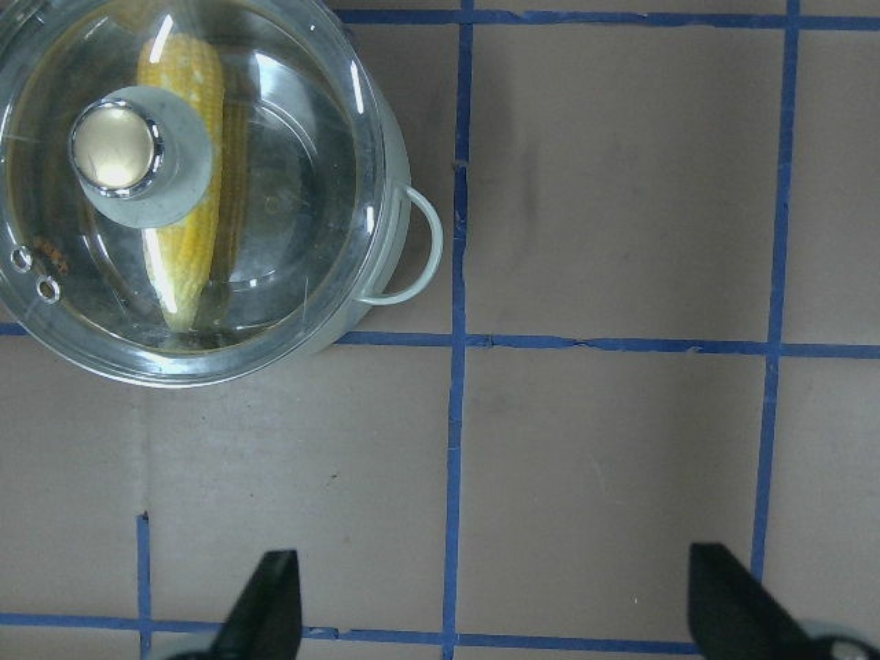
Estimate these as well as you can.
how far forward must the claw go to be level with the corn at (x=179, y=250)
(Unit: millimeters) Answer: 253 millimeters more.
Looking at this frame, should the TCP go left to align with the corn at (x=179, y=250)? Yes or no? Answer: yes
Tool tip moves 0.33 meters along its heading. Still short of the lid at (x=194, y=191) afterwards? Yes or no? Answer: no
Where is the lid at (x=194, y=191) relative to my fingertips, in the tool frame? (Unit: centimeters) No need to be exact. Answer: Using the gripper's own axes, the move from the fingertips to the lid at (x=194, y=191) is 14 centimeters to the left, 11 centimeters up and 17 centimeters forward.
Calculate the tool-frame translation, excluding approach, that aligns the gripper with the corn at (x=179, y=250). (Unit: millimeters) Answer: It's 179 millimeters to the left and 80 millimeters up in the gripper's frame.
